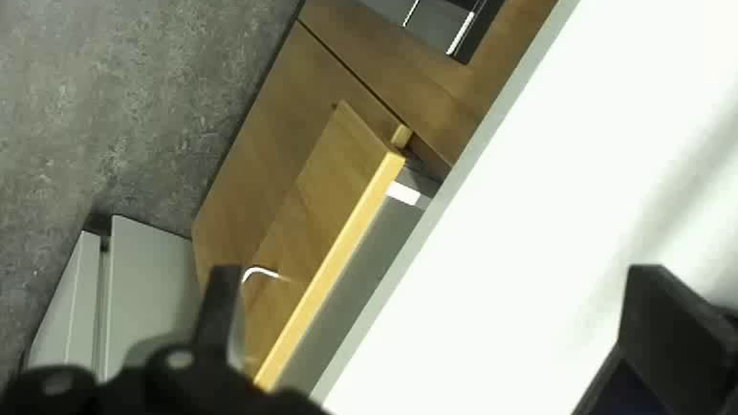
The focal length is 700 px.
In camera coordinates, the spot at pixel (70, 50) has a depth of 1.256 m.
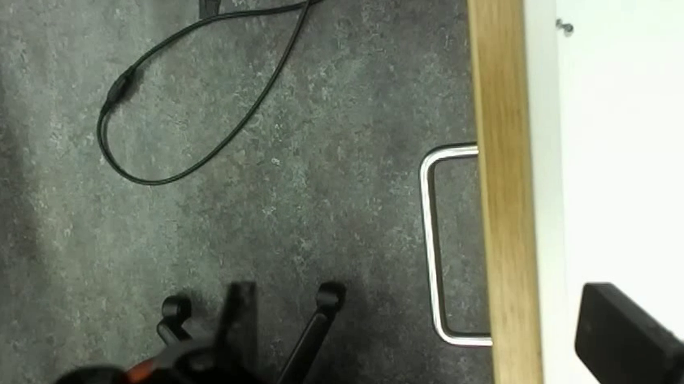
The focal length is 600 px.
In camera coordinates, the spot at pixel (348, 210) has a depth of 1.130 m.
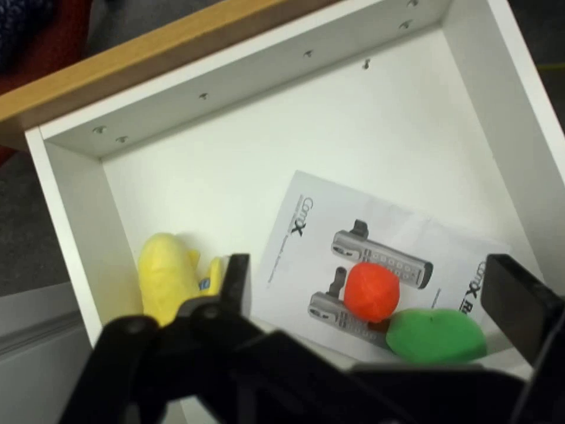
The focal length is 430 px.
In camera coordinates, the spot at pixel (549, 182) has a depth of 0.328 m.
